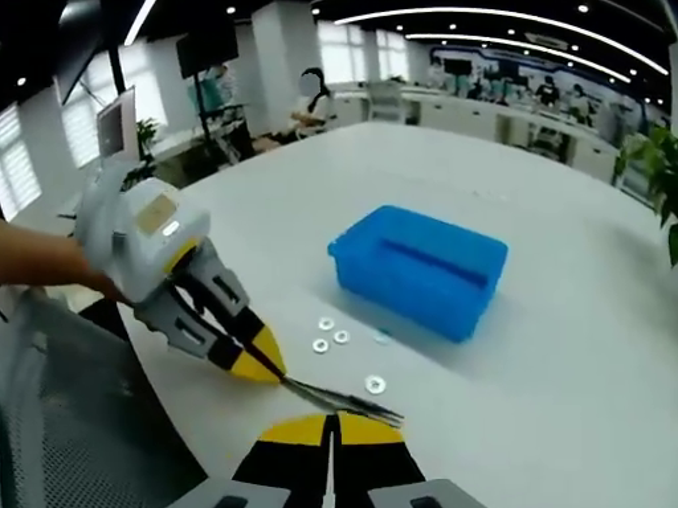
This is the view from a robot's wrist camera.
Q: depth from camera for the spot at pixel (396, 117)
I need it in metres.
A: 2.673 m
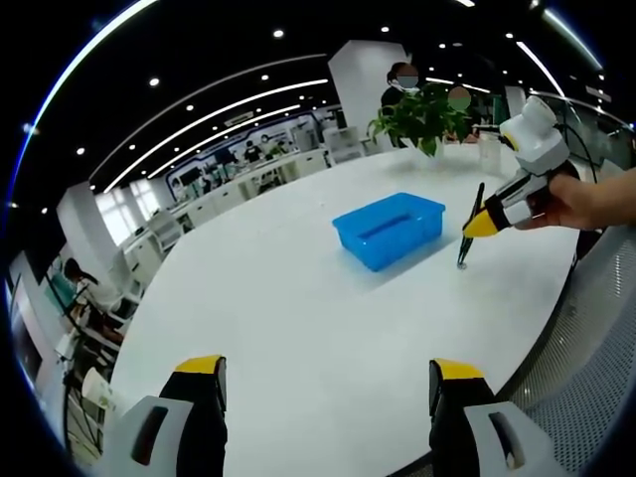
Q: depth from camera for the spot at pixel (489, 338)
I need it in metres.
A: 0.162 m
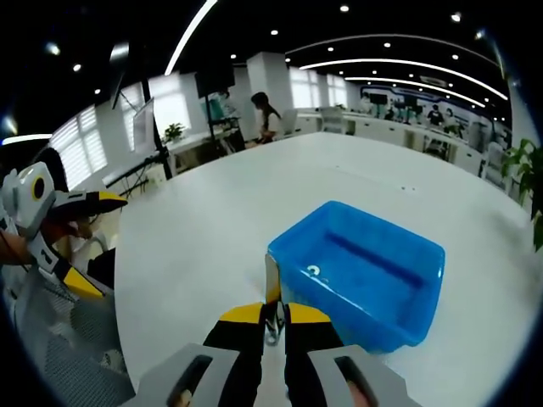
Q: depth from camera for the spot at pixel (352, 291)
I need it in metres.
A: 0.173 m
